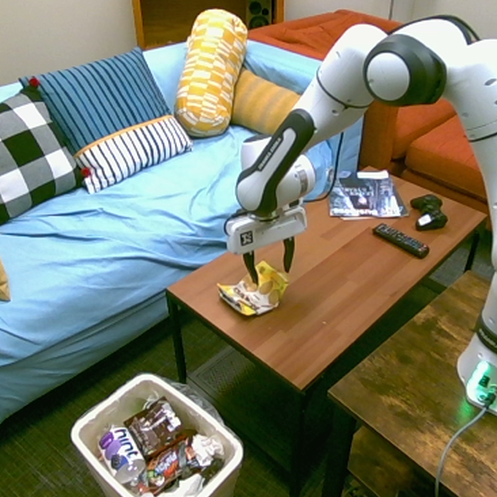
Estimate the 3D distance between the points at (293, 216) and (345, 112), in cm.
38.8
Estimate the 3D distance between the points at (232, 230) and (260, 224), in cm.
6.7
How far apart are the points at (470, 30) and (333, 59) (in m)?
0.217
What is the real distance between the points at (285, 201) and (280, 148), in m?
0.137
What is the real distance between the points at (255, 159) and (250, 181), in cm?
11.2
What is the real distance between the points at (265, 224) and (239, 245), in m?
0.077
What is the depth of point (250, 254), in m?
1.241
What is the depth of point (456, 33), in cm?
80.7
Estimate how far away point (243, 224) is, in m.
1.196
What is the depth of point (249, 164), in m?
1.147
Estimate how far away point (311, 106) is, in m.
0.935
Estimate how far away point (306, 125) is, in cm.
93.4
